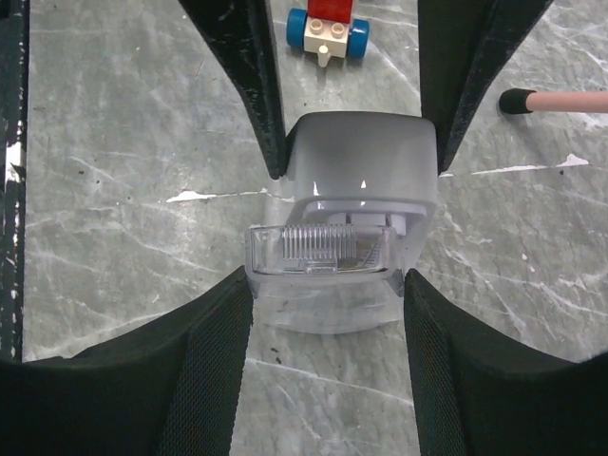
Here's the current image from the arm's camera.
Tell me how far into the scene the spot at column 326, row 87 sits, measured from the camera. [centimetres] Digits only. 32.3
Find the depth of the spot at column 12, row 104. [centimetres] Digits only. 32.5
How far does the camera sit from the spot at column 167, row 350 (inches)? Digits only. 3.2
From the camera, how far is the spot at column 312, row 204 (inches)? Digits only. 4.2
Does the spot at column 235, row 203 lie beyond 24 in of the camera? no
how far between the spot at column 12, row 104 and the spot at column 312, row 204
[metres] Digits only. 0.321
